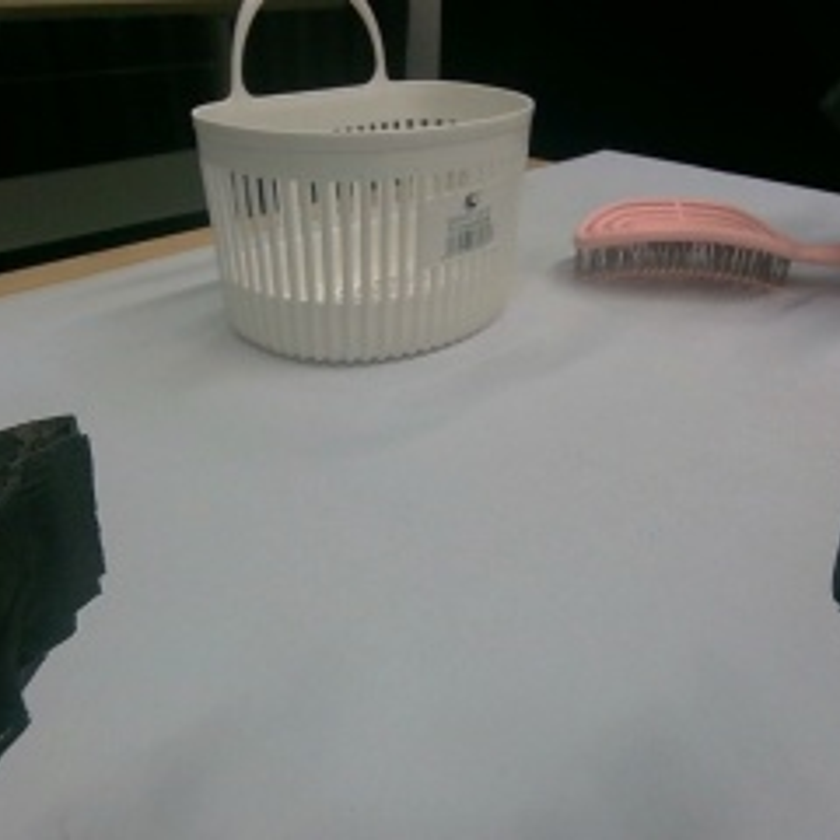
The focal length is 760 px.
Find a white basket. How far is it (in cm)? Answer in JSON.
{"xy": [358, 176], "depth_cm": 29.6}
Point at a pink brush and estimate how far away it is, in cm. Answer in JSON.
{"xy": [666, 236], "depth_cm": 41.2}
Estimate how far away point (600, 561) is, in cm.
23.2
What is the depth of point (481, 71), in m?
1.532
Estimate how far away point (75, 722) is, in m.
0.183
